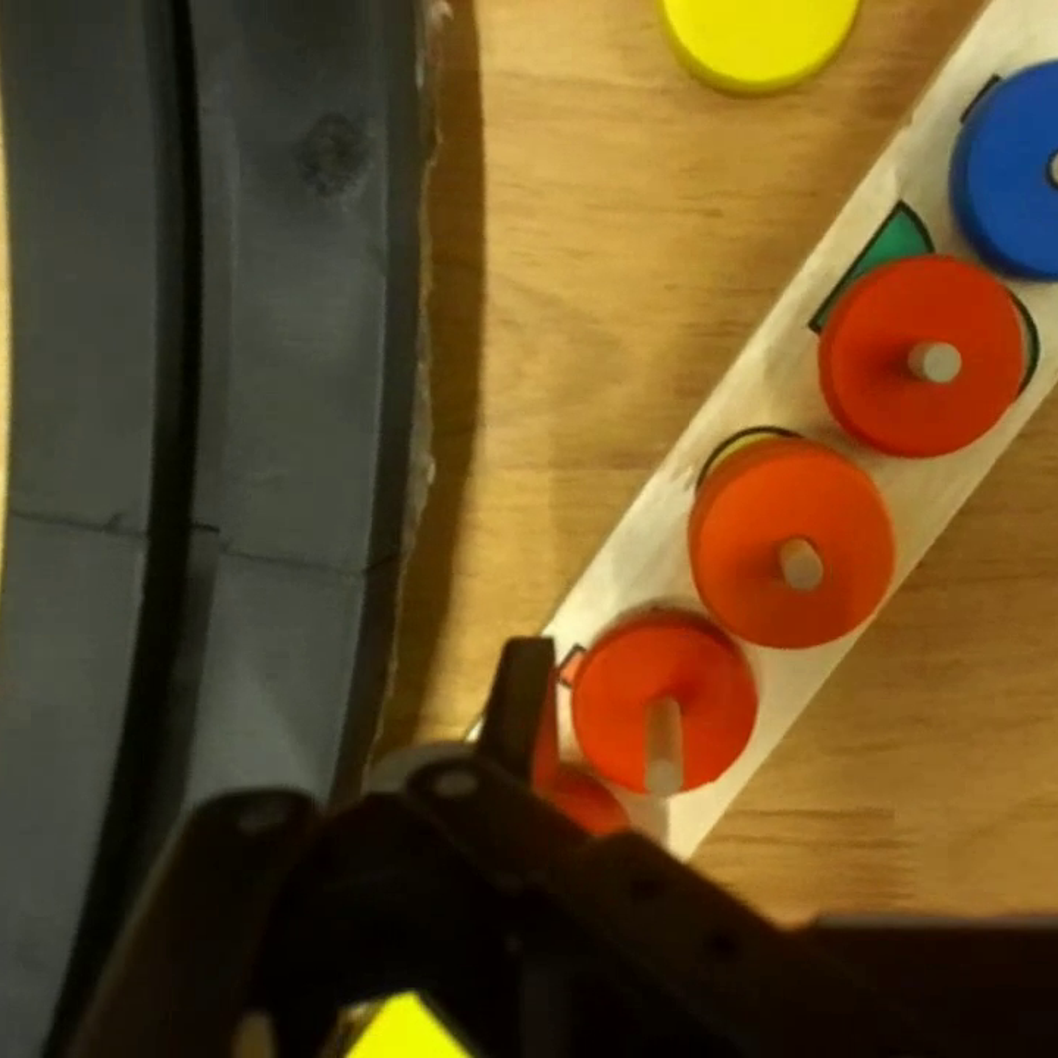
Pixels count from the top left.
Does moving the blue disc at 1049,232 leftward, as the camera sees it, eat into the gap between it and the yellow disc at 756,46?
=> yes
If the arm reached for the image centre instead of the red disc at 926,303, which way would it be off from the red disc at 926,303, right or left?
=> left
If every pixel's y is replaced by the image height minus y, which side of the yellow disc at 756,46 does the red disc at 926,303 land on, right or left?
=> right
